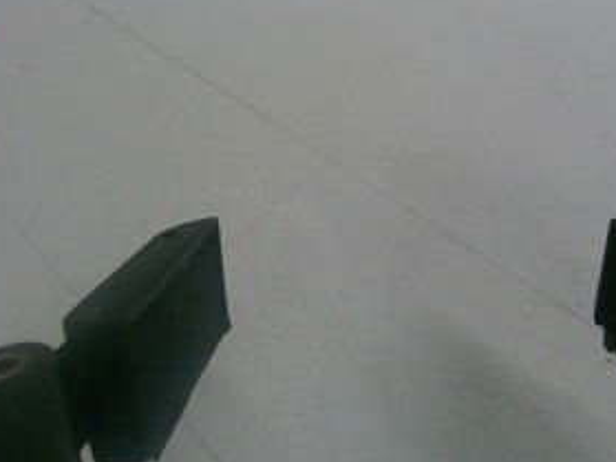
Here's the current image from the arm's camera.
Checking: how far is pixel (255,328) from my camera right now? 147 mm
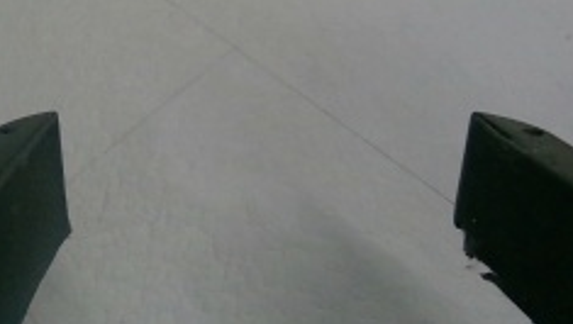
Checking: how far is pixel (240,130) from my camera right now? 151 mm
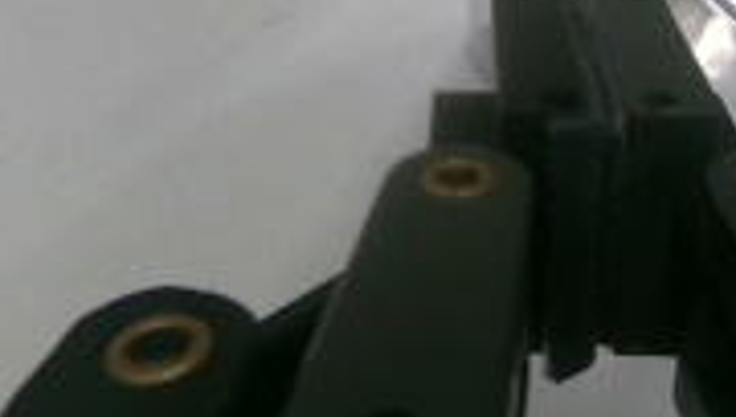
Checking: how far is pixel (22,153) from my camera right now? 151 mm
